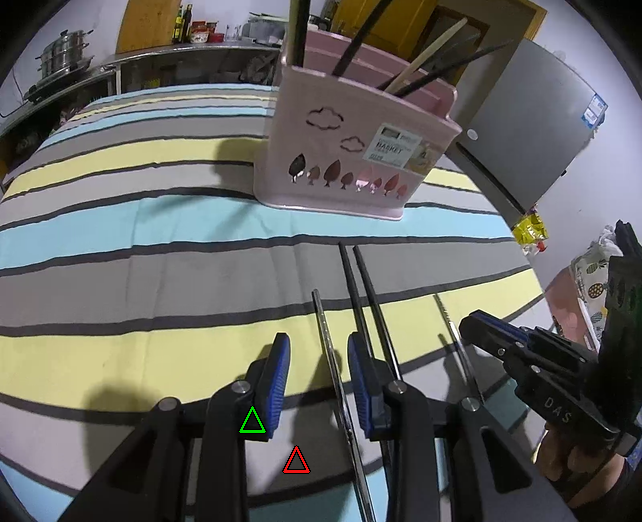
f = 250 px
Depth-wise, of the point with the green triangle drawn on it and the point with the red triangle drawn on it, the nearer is the point with the green triangle drawn on it.
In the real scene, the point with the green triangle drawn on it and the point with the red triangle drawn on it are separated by 5.9 centimeters, point to point.
